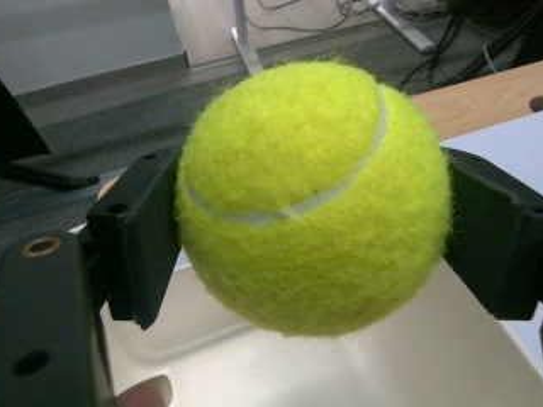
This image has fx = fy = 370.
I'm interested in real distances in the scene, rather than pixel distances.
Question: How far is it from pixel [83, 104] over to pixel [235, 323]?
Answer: 1.54m.

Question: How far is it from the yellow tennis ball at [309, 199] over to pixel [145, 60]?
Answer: 1.70m.

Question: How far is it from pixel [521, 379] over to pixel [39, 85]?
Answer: 1.74m.

